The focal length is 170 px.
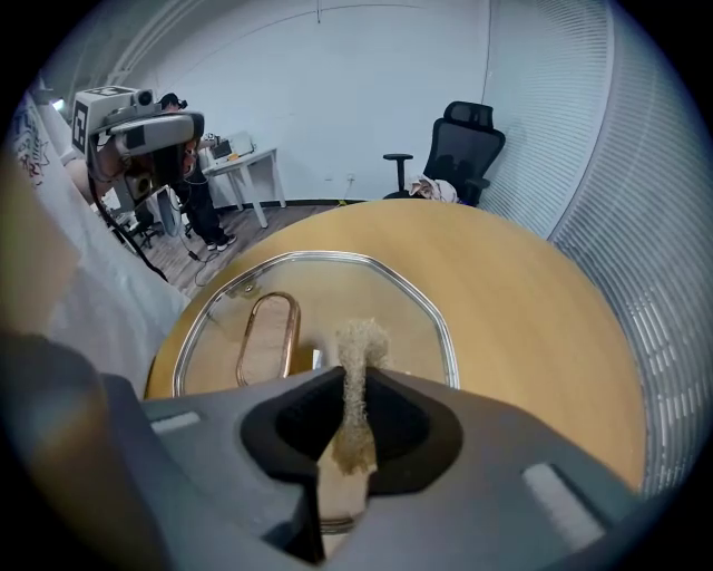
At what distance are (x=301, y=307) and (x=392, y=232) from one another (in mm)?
209

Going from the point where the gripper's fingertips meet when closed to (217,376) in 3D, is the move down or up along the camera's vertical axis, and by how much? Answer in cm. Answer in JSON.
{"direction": "down", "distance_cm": 4.6}

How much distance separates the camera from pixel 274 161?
63.32 inches

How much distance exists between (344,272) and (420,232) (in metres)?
0.176

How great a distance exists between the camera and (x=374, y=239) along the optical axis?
286 millimetres

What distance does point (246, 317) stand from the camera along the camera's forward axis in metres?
0.184

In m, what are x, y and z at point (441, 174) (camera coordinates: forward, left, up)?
(1.060, -0.629, 0.831)

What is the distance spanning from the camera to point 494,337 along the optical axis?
169 millimetres

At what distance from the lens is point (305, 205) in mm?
2007

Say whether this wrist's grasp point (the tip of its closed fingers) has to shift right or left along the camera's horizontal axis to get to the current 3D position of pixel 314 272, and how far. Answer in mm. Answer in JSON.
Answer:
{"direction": "left", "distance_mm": 54}

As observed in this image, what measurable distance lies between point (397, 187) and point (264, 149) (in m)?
1.594

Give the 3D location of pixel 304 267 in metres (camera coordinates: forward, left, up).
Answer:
(0.238, 0.078, 0.026)

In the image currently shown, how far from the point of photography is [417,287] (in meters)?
0.219

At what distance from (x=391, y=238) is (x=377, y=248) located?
0.134ft

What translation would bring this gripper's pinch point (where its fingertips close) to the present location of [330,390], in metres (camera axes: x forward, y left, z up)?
(-0.020, 0.009, -0.007)

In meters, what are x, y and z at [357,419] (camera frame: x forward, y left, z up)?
(0.094, 0.001, -0.089)

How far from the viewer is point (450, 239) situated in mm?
294

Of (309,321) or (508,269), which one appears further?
(508,269)

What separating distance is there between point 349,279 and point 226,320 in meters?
0.169

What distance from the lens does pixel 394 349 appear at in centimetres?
16.6

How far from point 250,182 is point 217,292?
1.700 meters

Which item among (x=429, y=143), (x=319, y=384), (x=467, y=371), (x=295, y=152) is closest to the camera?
(x=319, y=384)

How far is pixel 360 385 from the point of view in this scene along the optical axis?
9.8cm

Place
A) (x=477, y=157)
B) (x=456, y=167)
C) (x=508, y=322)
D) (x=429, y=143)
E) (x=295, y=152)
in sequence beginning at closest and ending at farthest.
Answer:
(x=508, y=322)
(x=477, y=157)
(x=456, y=167)
(x=429, y=143)
(x=295, y=152)

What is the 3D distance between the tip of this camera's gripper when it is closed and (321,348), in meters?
0.067

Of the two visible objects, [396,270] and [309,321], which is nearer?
[309,321]
